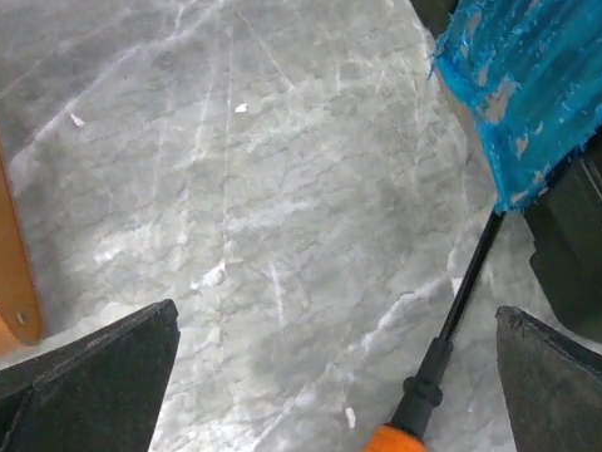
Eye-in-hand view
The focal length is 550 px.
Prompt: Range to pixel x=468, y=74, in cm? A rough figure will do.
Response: approx. 18 cm

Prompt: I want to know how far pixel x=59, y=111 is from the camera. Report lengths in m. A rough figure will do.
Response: approx. 0.27 m

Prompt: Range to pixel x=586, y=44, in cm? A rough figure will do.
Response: approx. 13 cm

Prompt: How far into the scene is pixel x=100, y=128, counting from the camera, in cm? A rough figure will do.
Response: approx. 27 cm

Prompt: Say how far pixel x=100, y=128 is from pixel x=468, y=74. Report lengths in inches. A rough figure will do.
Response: approx. 7 in

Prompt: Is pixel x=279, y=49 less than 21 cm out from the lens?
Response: nope

